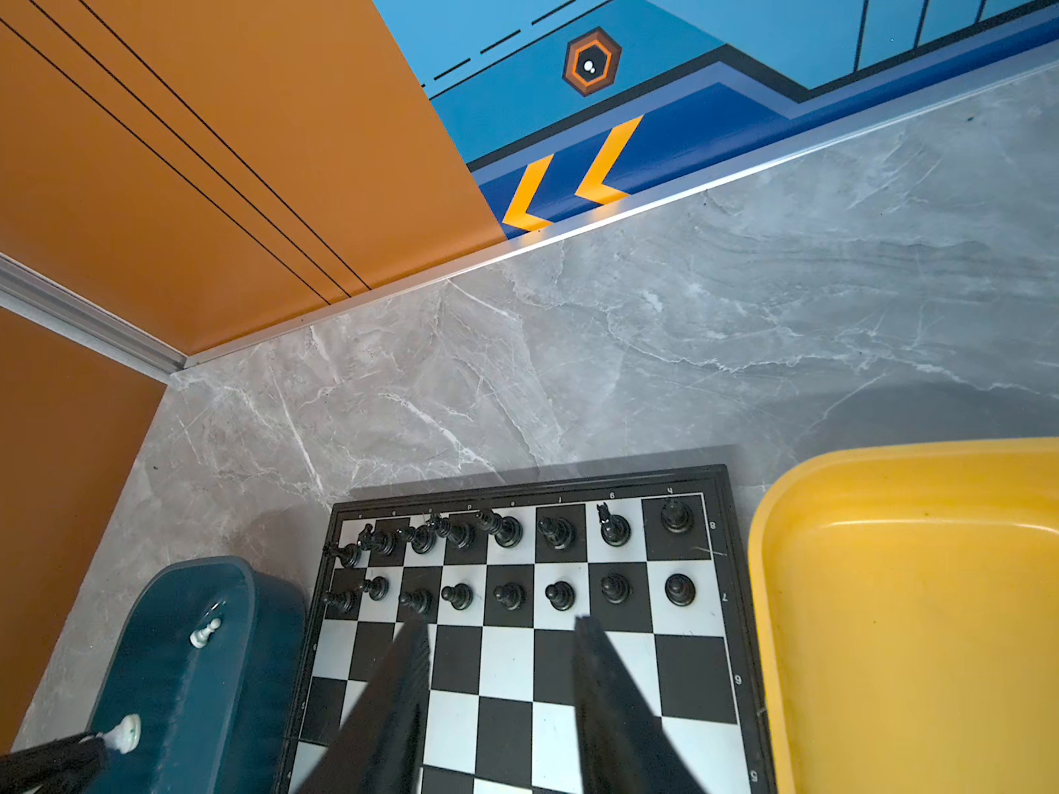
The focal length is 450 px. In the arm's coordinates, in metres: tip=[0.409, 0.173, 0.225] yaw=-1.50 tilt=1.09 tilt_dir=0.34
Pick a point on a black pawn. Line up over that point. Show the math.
Black pawn: pixel (678, 588)
Where the gripper would land: (657, 662)
Gap right in the image ~ 0.020 m
Gap up in the image ~ 0.031 m
Image right, in the arm's axes = (cos(yaw), sin(yaw)) = (cos(-1.50), sin(-1.50)) = (0.071, -0.997)
Image up, in the arm's axes = (-sin(yaw), cos(yaw)) = (0.997, 0.071)
Move = gap right * image right + gap up * image up = 0.020 * (0.071, -0.997) + 0.031 * (0.997, 0.071) = (0.032, -0.018) m
New position = tip + move = (0.409, 0.173) + (0.032, -0.018) = (0.441, 0.155) m
Length of the move = sqrt(0.032**2 + (-0.018)**2) = 0.037 m
Lined up to begin with (within 0.02 m)? 0.037 >= 0.02, so no
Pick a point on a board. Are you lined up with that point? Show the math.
Board: pixel (502, 742)
Where the gripper would land: (657, 662)
Gap right in the image ~ -0.093 m
Gap up in the image ~ -0.037 m
Image right, in the arm's axes = (cos(yaw), sin(yaw)) = (cos(-1.50), sin(-1.50)) = (0.071, -0.997)
Image up, in the arm's axes = (-sin(yaw), cos(yaw)) = (0.997, 0.071)
Move = gap right * image right + gap up * image up = -0.093 * (0.071, -0.997) + (-0.037) * (0.997, 0.071) = (-0.043, 0.090) m
New position = tip + move = (0.409, 0.173) + (-0.043, 0.090) = (0.366, 0.263) m
Length of the move = sqrt((-0.043)**2 + 0.090**2) = 0.100 m
Lined up (within 0.02 m)? 0.100 >= 0.02, so no
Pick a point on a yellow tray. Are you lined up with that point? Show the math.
Yellow tray: pixel (952, 566)
Where the gripper would land: (657, 662)
Gap right in the image ~ 0.143 m
Gap up in the image ~ 0.034 m
Image right, in the arm's axes = (cos(yaw), sin(yaw)) = (cos(-1.50), sin(-1.50)) = (0.071, -0.997)
Image up, in the arm's axes = (-sin(yaw), cos(yaw)) = (0.997, 0.071)
Move = gap right * image right + gap up * image up = 0.143 * (0.071, -0.997) + 0.034 * (0.997, 0.071) = (0.044, -0.140) m
New position = tip + move = (0.409, 0.173) + (0.044, -0.140) = (0.453, 0.033) m
Length of the move = sqrt(0.044**2 + (-0.140)**2) = 0.147 m
Lined up (within 0.02 m)? 0.147 >= 0.02, so no
